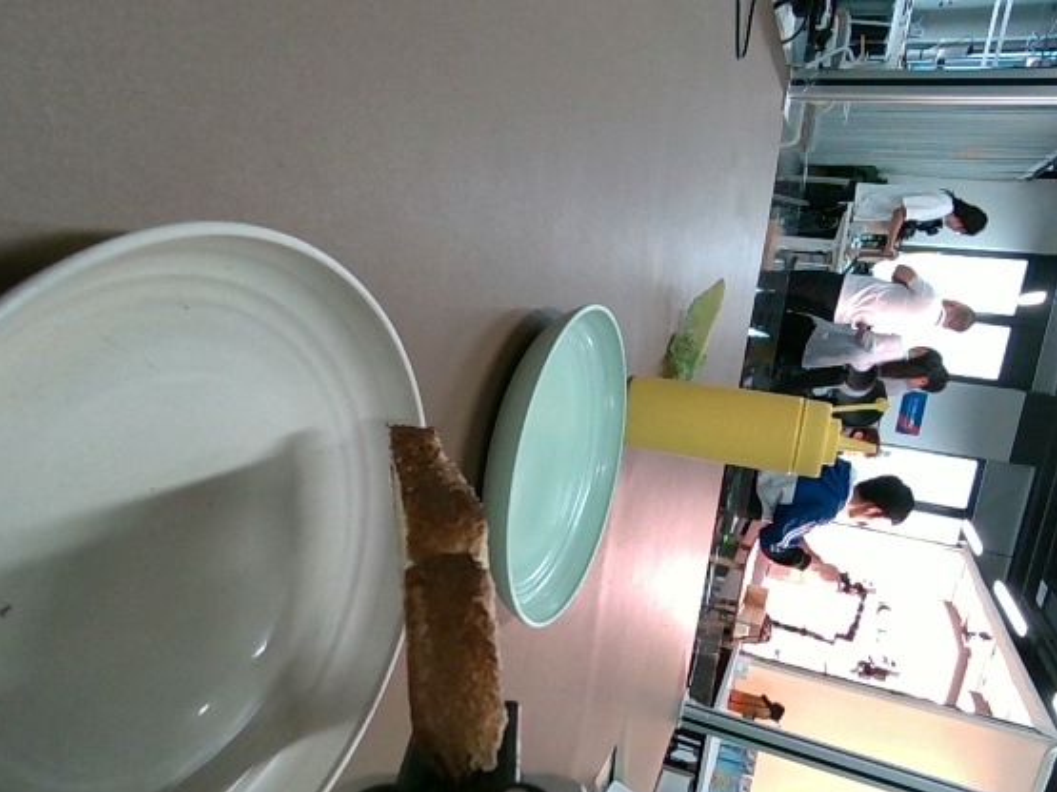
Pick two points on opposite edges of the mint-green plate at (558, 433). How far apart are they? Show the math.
Actual size ≈ 19.3 cm
Edge pixels: (523, 620), (583, 309)
Apparent size = √((583 − 523)² + (620 − 309)²) = 317 px
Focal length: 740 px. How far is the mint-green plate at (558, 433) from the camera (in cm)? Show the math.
Depth = focal length × actual size ÷ apparent size = 740 × 19.3 ÷ 317 = 45.1 cm
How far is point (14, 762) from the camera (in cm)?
17.0
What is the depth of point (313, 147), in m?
0.238
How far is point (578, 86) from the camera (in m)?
0.425
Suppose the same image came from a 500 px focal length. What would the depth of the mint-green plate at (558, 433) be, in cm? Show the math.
Depth = focal length × actual size ÷ apparent size = 500 × 19.3 ÷ 317 = 30.4 cm
